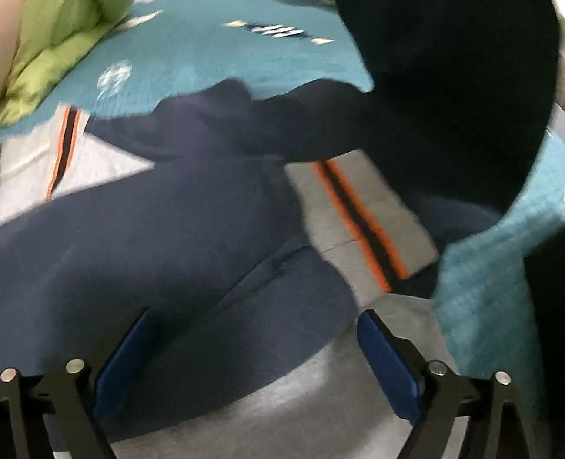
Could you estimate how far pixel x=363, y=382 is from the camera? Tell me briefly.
The camera is 10.0cm from pixel x=363, y=382.
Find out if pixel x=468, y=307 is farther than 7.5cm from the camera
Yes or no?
yes
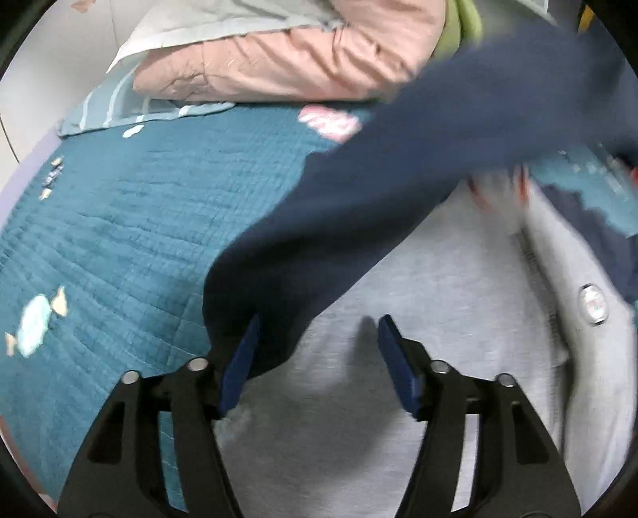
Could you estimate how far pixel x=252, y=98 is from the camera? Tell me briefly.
The camera is 25.8cm from pixel x=252, y=98.
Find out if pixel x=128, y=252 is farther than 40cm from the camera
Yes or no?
no
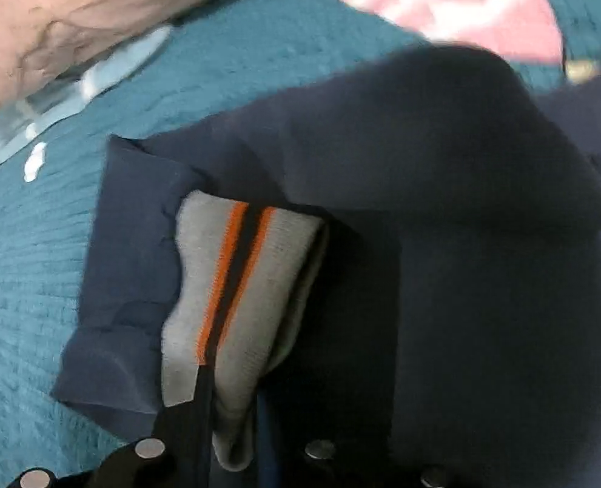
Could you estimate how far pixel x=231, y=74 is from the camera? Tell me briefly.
The camera is 15.7cm from pixel x=231, y=74.
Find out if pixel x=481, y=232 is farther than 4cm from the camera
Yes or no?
yes
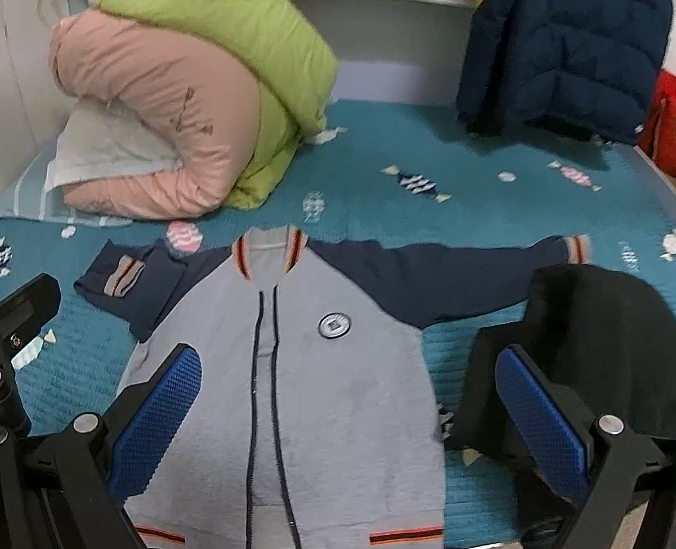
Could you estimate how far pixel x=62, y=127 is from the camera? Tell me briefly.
The camera is 87.8cm from pixel x=62, y=127.
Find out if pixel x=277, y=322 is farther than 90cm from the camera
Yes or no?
no
